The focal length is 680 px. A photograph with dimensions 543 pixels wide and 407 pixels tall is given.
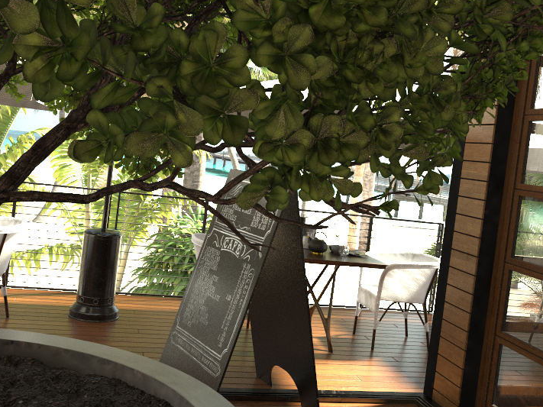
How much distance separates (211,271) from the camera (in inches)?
163

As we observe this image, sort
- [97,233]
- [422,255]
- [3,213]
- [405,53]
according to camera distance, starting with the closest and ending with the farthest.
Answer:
[405,53] → [97,233] → [422,255] → [3,213]

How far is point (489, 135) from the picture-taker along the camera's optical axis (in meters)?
4.14

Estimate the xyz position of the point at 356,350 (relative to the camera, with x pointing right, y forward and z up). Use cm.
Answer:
(70, 562, -120)

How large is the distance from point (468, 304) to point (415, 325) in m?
2.60

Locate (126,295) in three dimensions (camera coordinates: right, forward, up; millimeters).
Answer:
(-1386, 6547, -881)

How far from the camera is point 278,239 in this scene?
158 inches

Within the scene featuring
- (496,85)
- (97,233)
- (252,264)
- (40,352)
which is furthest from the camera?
(97,233)

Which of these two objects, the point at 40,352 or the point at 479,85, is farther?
the point at 40,352

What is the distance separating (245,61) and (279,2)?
7 centimetres

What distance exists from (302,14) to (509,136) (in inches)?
155

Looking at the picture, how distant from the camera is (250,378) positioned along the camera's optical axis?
4.62 meters

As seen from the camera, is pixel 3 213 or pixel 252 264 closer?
pixel 252 264

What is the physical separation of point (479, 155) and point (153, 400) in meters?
2.97

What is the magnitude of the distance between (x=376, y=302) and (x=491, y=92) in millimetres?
4635

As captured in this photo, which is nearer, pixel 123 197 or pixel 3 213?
pixel 3 213

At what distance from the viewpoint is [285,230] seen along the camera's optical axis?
393 cm

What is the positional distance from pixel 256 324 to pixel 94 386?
2.60 m

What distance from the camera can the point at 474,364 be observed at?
4.25 m

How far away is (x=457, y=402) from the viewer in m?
4.24

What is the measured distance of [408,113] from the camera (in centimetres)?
124

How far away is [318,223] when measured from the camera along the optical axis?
3.46ft

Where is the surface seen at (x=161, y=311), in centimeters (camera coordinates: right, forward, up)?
(-98, 611, -96)
